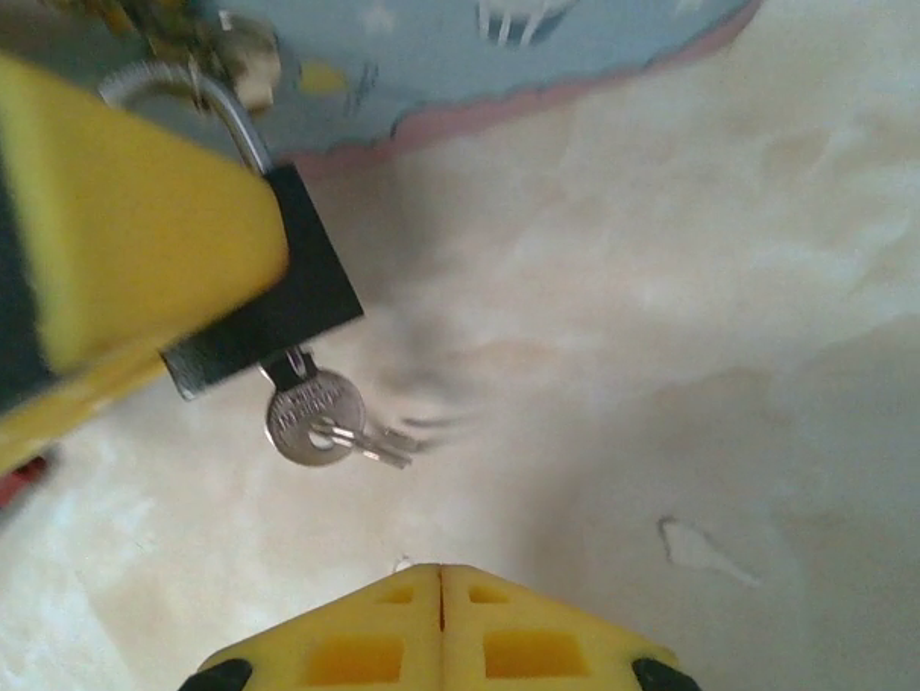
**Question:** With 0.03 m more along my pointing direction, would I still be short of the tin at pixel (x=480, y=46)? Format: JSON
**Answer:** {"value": true}

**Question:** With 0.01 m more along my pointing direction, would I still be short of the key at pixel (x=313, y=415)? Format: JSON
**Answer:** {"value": true}

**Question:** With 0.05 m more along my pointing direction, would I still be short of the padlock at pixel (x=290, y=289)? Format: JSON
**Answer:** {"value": false}

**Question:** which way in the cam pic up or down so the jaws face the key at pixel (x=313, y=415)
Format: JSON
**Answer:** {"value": "up"}

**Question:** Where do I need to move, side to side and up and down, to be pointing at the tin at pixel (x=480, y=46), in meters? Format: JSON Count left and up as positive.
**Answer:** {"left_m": -0.010, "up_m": 0.080}

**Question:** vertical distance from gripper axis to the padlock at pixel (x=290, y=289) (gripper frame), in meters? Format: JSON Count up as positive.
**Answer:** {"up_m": 0.042}

